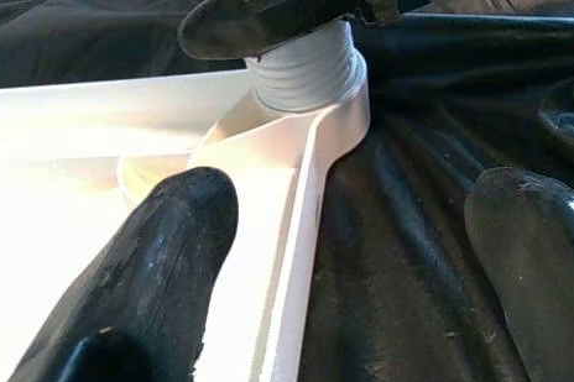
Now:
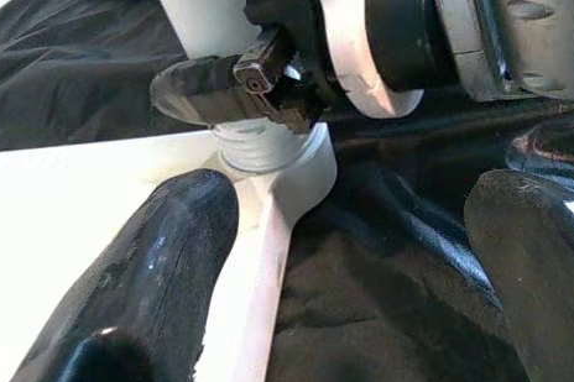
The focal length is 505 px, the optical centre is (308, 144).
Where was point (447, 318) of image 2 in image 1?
[468, 276]
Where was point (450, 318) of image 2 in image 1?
[472, 277]
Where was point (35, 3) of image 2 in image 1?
out of view
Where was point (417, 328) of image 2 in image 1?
[436, 286]
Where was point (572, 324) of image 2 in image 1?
on the gripper
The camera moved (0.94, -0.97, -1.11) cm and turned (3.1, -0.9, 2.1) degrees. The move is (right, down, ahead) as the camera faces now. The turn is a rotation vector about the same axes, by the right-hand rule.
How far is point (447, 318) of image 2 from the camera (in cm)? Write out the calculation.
Same point in image 1: (468, 276)
Lens distortion: small
Without the rotation = (468, 276) rotated by (-3.1, 0.9, -2.1) degrees = (485, 300)
Disparity in x = 485 - 447 = 38 px
Pixels from centre = 485 - 308 = 177 px
Depth = (focal length * move right - pixels from centre * move ahead) / disparity = (505 * 0.94 - 177 * (-1.11)) / 38 = (474.7 - (-196.47)) / 38 = 671.17 / 38 = 17.7 cm
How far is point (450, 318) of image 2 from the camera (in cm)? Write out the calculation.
Same point in image 1: (472, 277)
Lens distortion: small
Without the rotation = (472, 277) rotated by (-3.1, 0.9, -2.1) degrees = (489, 301)
Disparity in x = 489 - 450 = 39 px
Pixels from centre = 489 - 308 = 181 px
Depth = (focal length * move right - pixels from centre * move ahead) / disparity = (505 * 0.94 - 181 * (-1.11)) / 39 = (474.7 - (-200.91)) / 39 = 675.61 / 39 = 17.3 cm
